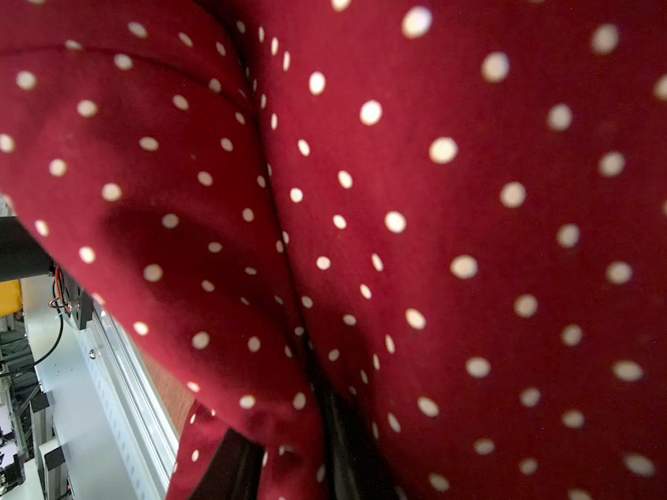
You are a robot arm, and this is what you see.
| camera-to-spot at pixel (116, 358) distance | 23 centimeters |
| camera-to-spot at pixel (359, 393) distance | 8 centimeters |
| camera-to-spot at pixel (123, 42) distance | 6 centimeters |
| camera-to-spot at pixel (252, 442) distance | 7 centimeters |
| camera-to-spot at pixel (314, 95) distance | 6 centimeters |
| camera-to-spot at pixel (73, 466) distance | 41 centimeters |
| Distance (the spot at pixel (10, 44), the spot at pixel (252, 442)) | 10 centimeters |
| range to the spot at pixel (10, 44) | 5 centimeters |
